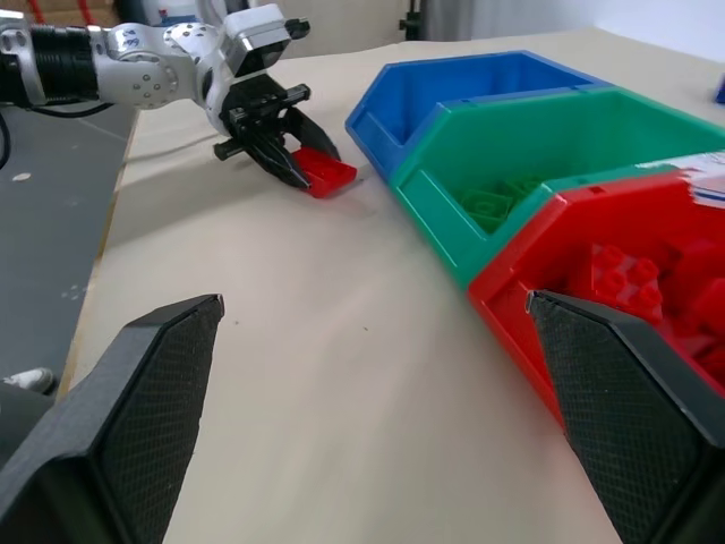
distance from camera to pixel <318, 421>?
8.1in
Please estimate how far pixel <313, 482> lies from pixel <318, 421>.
1.1in
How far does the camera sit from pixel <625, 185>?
8.2in
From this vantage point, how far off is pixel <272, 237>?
12.7in
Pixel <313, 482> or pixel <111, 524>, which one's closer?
pixel <111, 524>
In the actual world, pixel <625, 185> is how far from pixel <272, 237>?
8.7in
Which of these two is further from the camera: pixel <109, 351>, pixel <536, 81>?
pixel <536, 81>
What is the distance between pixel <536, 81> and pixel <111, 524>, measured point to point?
17.3in
